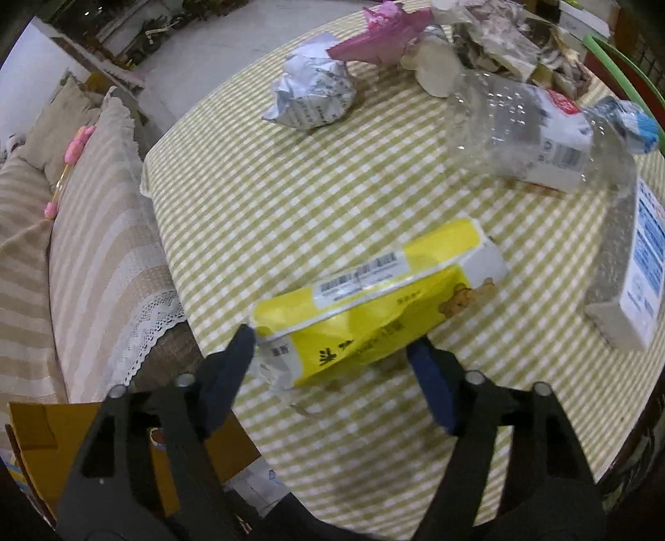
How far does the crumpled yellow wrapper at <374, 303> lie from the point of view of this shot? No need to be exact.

94mm

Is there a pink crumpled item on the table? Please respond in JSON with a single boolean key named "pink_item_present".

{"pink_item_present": true}

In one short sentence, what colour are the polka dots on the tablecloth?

The tablecloth has no polka dots; it has a green and white checked pattern.

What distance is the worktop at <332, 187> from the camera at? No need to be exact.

145mm

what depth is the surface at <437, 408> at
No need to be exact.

70mm

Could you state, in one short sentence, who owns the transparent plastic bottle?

The owner of the bottle cannot be determined from the photo.

